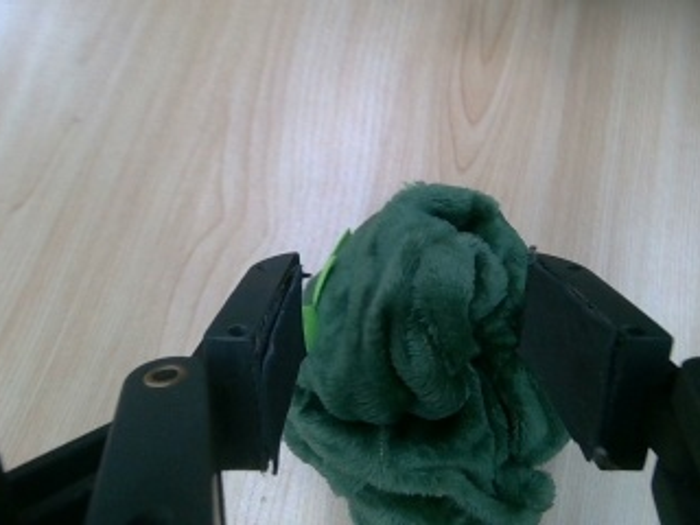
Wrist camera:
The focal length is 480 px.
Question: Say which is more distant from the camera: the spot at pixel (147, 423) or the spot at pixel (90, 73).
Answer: spot at pixel (90, 73)

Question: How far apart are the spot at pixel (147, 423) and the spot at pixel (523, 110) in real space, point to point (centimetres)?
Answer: 25.0

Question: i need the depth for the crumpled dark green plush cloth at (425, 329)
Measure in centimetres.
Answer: 12.8

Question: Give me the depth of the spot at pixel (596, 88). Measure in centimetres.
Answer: 25.5

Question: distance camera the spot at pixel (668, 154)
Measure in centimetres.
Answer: 24.5

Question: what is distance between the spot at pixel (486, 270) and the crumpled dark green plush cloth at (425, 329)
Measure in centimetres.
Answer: 2.5

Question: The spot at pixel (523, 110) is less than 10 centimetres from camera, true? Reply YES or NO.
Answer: NO

